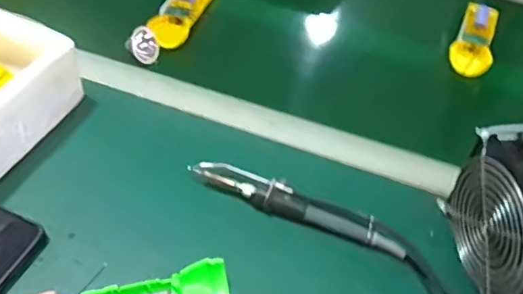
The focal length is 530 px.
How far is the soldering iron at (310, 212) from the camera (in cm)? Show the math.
Edge pixels: (187, 168), (401, 245)
Actual size across the line of sight ≈ 21.8 cm
Size in pixels = √((401 − 187)² + (245 − 168)²) = 227 px
Depth = focal length × actual size ÷ size in pixels = 530 × 21.8 ÷ 227 = 50.9 cm
